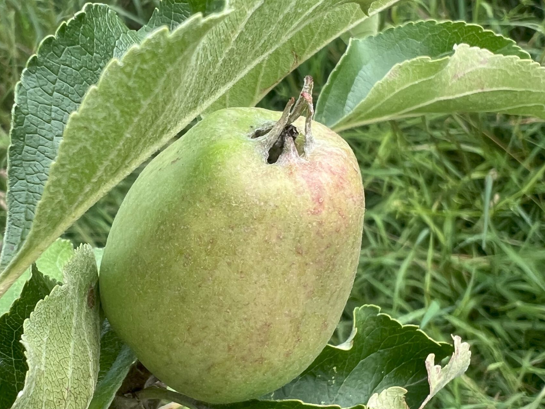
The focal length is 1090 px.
Tell me if the unripe apple at (236, 252) would slide into a 17 mm opening without touching the sides.
No
What distance separates the unripe apple at (236, 252) from the camera?
The camera is 167 mm from the unripe apple at (236, 252).
